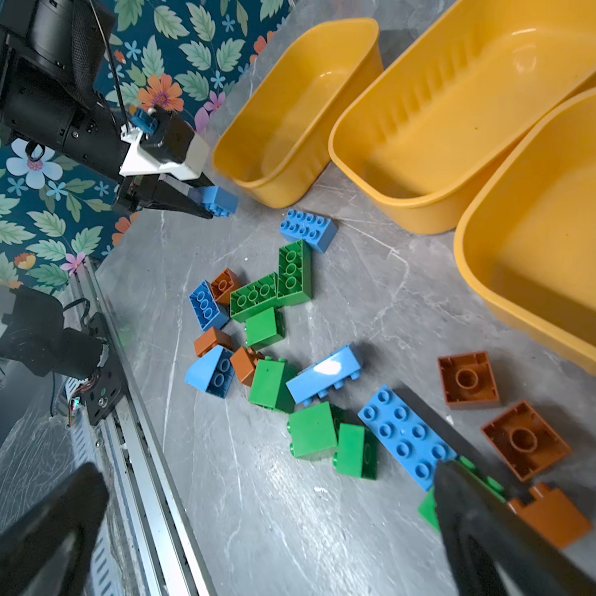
How far forward along the approach axis does the green lego at <295, 280> sit relative to the gripper's fingertips (mm)?
=> 258 millimeters
The green slab at <271, 375> closer than 100 millimeters to the fingertips? (yes/no)
=> no
how far left-right is the green lego at <295, 280> relative to the hand
Answer in mm.
=> right by 37 millimeters
